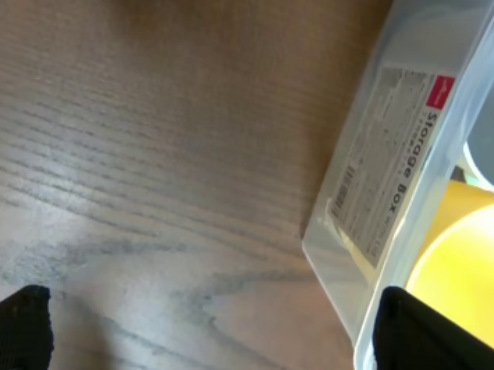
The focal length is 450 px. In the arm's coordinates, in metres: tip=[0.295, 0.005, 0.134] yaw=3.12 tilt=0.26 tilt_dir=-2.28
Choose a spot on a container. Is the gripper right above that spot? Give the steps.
Container: at (430, 73)
Going straight down, the gripper lands at: (158, 145)
Offset right in the picture ≈ 0.104 m
Offset up in the picture ≈ 0.042 m
Picture right, in the arm's axes = (cos(yaw), sin(yaw)) = (cos(3.12), sin(3.12)) = (-1.000, 0.022)
Picture up, in the arm's axes = (-sin(yaw), cos(yaw)) = (-0.022, -1.000)
Move = offset right × picture right + offset up × picture up = 0.104 × (-1.000, 0.022) + 0.042 × (-0.022, -1.000) = (-0.105, -0.040) m
New position = tip + move = (0.295, 0.005) + (-0.105, -0.040) = (0.190, -0.035) m
Distance to move = √((-0.105)² + (-0.040)²) = 0.112 m
Lined up (within 0.02 m)? 0.112 ≥ 0.02, so no
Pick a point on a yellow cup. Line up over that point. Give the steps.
Yellow cup: at (491, 274)
Going straight down, the gripper lands at: (158, 145)
Offset right in the picture ≈ 0.146 m
Offset up in the picture ≈ -0.048 m
Picture right, in the arm's axes = (cos(yaw), sin(yaw)) = (cos(3.12), sin(3.12)) = (-1.000, 0.022)
Picture up, in the arm's axes = (-sin(yaw), cos(yaw)) = (-0.022, -1.000)
Move = offset right × picture right + offset up × picture up = 0.146 × (-1.000, 0.022) + (-0.048) × (-0.022, -1.000) = (-0.145, 0.051) m
New position = tip + move = (0.295, 0.005) + (-0.145, 0.051) = (0.150, 0.056) m
Distance to move = √((-0.145)² + 0.051²) = 0.154 m
Lined up already (within 0.02 m)? 0.154 ≥ 0.02, so no
